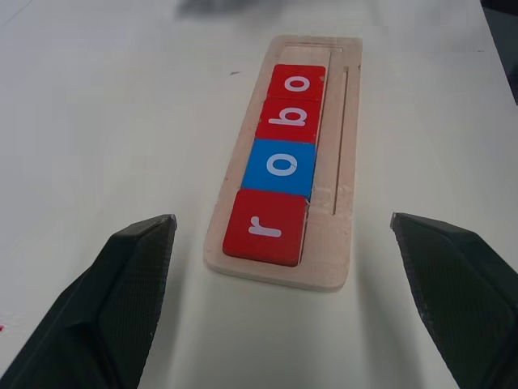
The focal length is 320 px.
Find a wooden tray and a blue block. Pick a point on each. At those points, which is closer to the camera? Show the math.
Wooden tray: pixel (322, 269), depth ≈ 12.5 cm
Blue block: pixel (281, 165), depth ≈ 15.1 cm
Depths: 12.5 < 15.1
Closer to the camera: wooden tray
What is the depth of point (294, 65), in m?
0.19
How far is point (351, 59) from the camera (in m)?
0.20
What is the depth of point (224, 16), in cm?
25.4
